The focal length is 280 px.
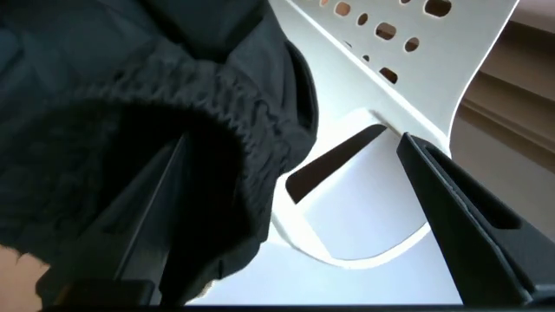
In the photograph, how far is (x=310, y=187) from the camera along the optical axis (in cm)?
68.9

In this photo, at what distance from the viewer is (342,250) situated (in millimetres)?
601

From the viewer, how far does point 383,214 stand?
0.59 metres

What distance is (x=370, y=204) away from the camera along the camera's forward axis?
2.011 ft

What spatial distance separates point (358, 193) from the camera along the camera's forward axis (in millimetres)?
638

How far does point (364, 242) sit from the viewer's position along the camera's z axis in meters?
0.59

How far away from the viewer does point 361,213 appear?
61.5cm
